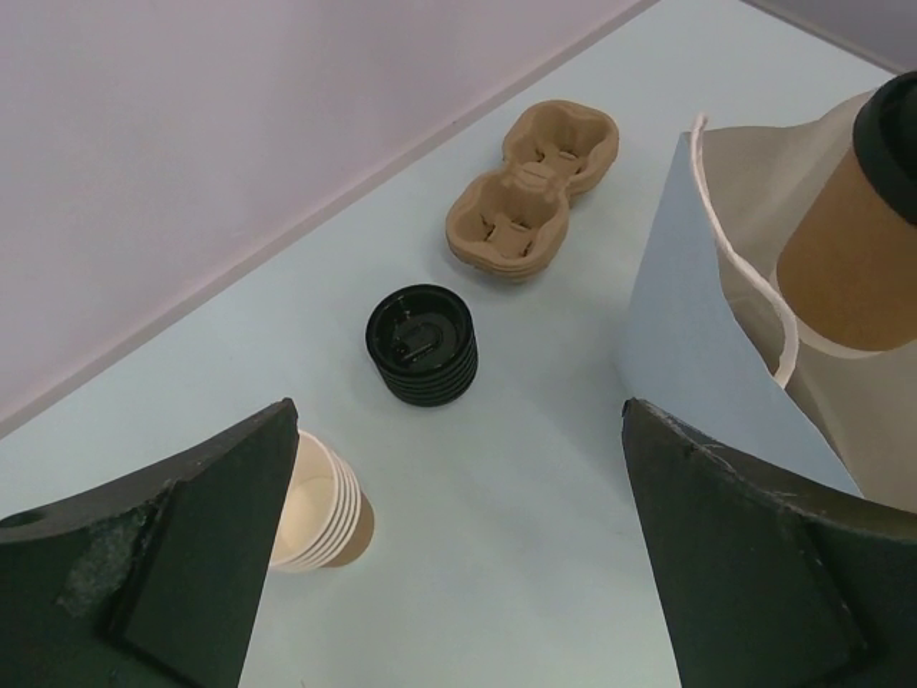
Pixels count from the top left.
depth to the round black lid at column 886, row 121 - 7.5 inches
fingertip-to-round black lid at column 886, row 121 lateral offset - 5.8 inches right
